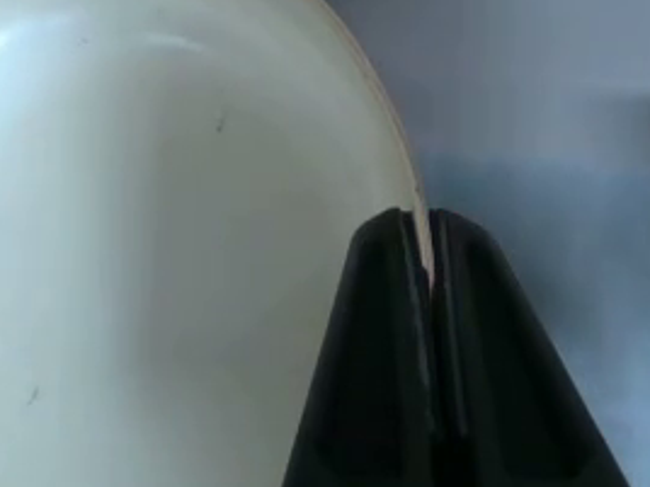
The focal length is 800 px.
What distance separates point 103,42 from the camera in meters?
0.17

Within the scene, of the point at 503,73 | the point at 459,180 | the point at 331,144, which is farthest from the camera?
the point at 459,180

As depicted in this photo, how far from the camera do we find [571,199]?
89.3cm

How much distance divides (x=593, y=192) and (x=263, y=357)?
31.10 inches

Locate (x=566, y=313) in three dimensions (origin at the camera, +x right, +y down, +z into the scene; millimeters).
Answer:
(283, 82, 911)

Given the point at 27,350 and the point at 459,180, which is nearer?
the point at 27,350

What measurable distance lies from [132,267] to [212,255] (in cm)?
1.9

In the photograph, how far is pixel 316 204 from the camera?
0.16 m

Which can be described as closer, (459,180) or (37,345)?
(37,345)

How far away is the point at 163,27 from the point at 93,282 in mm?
57

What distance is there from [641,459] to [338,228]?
86.3 cm

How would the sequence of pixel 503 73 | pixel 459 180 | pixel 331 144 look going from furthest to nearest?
1. pixel 459 180
2. pixel 503 73
3. pixel 331 144

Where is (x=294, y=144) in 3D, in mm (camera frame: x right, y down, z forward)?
(-6, -20, 158)

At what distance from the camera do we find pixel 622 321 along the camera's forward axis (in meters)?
0.89

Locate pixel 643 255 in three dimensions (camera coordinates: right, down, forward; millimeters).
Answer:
(362, 14, 880)

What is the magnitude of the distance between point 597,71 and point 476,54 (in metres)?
0.09

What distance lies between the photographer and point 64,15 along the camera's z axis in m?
0.17

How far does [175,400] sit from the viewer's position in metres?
0.17

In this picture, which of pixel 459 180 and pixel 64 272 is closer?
pixel 64 272

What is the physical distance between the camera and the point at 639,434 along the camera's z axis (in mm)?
895

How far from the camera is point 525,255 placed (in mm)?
918

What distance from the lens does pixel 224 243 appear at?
0.17 m
